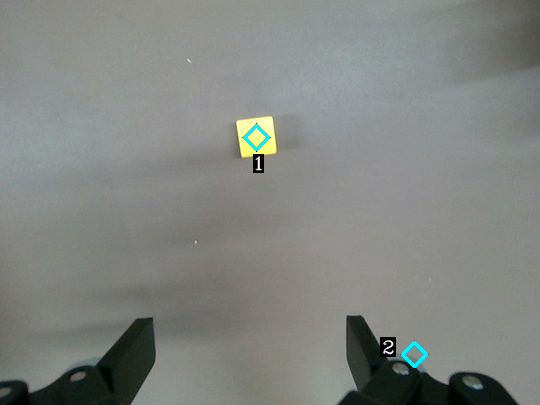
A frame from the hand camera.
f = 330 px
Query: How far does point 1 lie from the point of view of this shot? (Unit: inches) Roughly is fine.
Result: 17 inches.
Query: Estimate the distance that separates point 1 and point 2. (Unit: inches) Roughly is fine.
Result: 19 inches.
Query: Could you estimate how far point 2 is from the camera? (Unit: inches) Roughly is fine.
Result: 23 inches.
